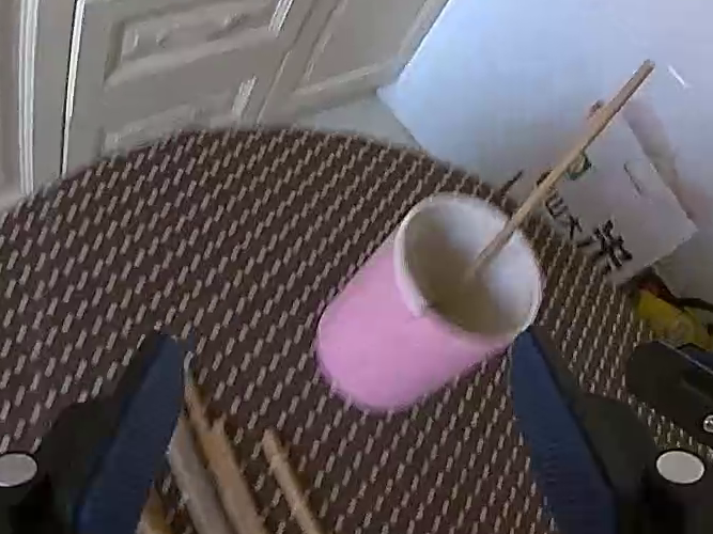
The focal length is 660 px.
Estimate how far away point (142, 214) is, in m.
0.38
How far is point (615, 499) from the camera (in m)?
0.07
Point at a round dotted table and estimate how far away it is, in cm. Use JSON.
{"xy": [171, 241], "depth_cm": 37.3}
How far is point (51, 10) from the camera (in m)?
0.67
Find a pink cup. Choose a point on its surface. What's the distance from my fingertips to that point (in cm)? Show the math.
Where the fingertips would meet: pixel (345, 348), depth ≈ 13.1 cm
Pink cup: pixel (414, 316), depth ≈ 28.5 cm
Ahead = object depth − fingertip depth = 28.5 − 13.1 = 15.4 cm
Right of the fingertips ≈ 3.0 cm
Down from the fingertips ≈ 2.7 cm
Straight-line distance = √(ahead² + right² + down²) = √(15.4² + 3.0² + 2.7²) = 15.9 cm
